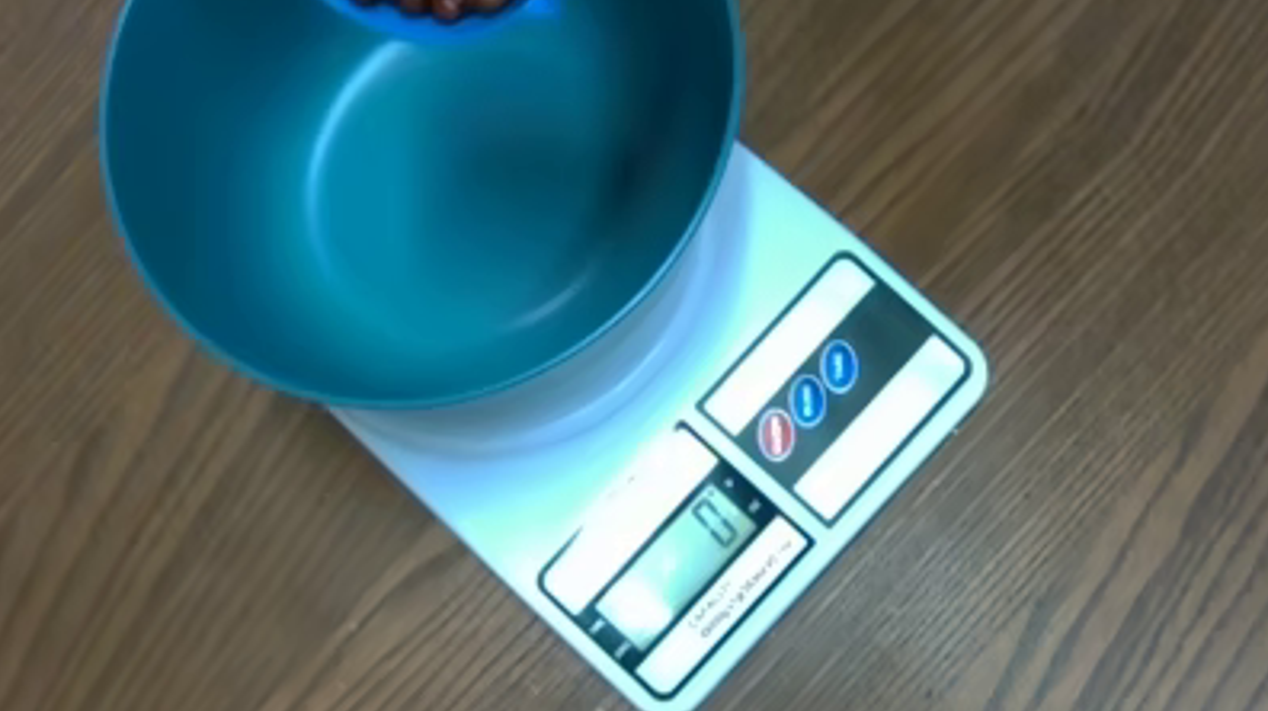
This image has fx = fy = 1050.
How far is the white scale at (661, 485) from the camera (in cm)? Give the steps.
True size ~ 15.2 cm
Edge pixels: (502, 574), (841, 224)
Apparent size = sqrt((841 - 502)**2 + (574 - 224)**2) = 487 px
Depth = focal length * true size / apparent size = 1050 * 15.2 / 487 = 32.8 cm
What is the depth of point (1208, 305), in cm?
32.8
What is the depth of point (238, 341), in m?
0.28
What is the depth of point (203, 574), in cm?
35.7
